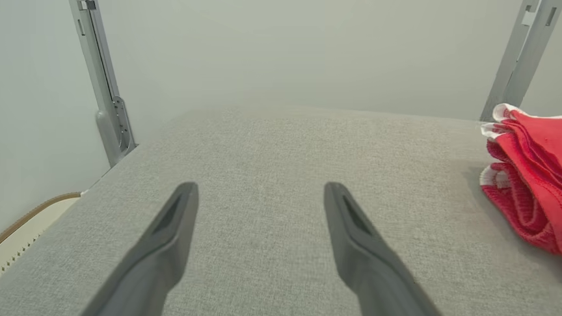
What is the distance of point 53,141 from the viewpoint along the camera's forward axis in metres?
0.64

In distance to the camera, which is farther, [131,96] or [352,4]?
[131,96]

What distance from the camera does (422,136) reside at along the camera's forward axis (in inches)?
16.89

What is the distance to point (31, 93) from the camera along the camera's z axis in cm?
57.8

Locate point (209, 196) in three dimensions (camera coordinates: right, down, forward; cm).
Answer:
(-7.3, 3.9, 31.6)

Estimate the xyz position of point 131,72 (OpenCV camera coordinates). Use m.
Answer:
(-0.422, -0.244, 0.876)

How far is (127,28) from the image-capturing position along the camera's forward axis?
81.4cm

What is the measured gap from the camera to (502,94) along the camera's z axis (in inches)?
30.09

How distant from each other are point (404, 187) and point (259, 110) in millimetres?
270

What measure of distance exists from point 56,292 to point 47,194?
0.53 meters

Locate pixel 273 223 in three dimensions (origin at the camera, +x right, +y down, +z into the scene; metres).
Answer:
(-0.007, 0.059, 0.285)

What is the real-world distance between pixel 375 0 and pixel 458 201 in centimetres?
54.7

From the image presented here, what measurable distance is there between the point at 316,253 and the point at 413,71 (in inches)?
25.19

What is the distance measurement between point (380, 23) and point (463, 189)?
1.700 ft

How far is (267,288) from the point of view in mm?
233

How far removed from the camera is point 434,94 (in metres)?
0.79

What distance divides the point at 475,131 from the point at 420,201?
0.20 metres

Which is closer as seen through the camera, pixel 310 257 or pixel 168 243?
pixel 168 243

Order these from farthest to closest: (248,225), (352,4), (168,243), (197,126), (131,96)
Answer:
(131,96), (352,4), (197,126), (248,225), (168,243)

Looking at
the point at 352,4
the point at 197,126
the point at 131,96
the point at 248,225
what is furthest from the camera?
the point at 131,96

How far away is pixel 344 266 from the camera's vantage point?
0.09 m

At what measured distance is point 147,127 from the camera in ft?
3.16
